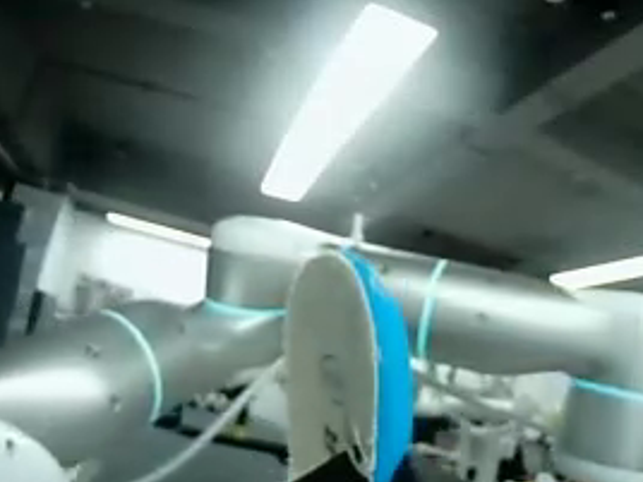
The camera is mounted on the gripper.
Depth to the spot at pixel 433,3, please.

2.26 m.

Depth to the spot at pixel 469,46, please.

2.46 m.

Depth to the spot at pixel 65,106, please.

4.03 m.

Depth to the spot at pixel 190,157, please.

4.48 m.

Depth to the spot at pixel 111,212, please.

4.96 m.

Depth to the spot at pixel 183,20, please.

2.79 m.

